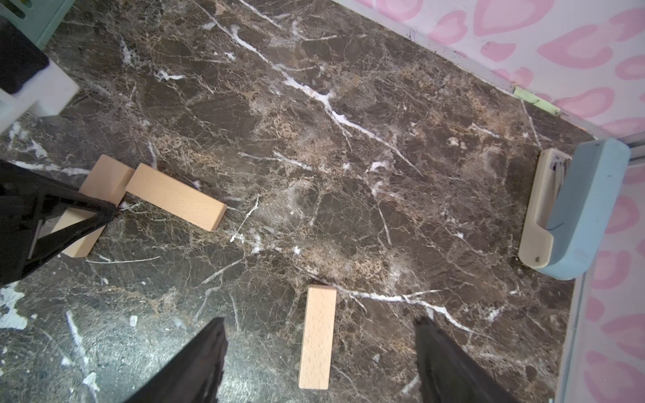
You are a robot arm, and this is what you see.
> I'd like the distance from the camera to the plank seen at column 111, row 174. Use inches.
Roughly 9 inches
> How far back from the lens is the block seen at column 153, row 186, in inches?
Roughly 9 inches
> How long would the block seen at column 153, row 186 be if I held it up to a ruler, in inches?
Roughly 4 inches
